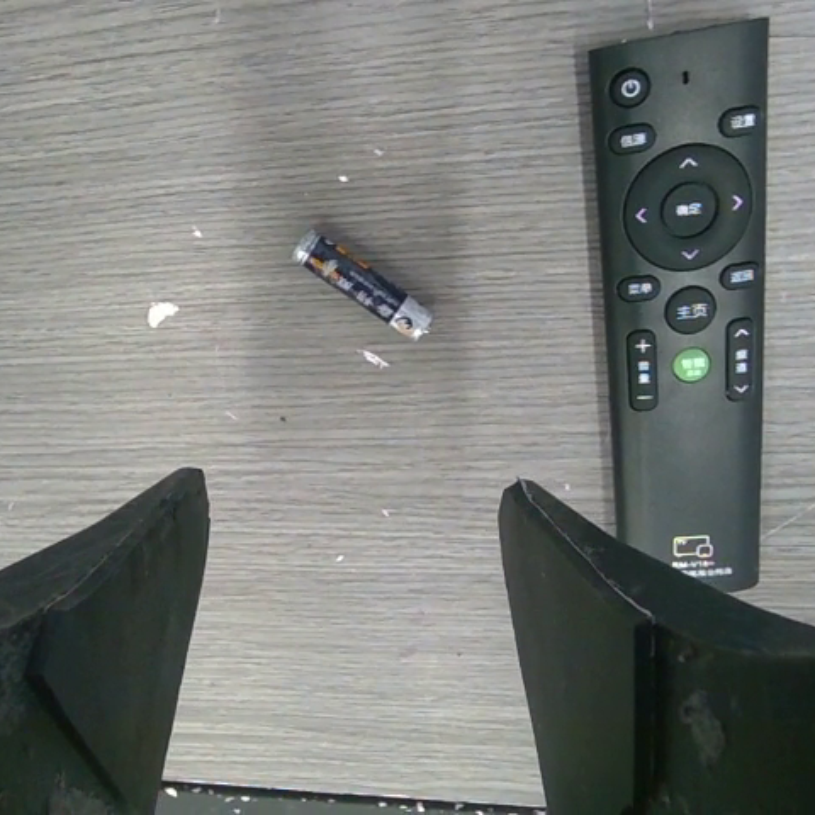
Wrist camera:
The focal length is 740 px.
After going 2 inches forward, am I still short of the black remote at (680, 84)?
Yep.
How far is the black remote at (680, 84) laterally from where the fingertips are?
2.9 inches right.
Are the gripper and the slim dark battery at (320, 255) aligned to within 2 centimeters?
Yep.
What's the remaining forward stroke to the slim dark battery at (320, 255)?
3.0 inches.
